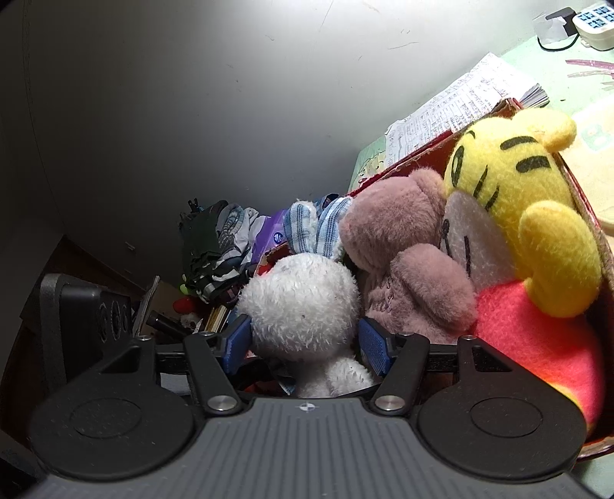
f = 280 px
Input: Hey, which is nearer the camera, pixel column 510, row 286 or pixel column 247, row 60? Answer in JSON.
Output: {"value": "pixel column 510, row 286"}
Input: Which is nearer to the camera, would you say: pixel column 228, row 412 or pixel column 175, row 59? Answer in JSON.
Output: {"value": "pixel column 228, row 412"}
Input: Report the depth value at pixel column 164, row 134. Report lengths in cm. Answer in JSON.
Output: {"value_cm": 74.8}
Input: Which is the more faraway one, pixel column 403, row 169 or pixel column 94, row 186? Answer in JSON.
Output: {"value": "pixel column 94, row 186"}
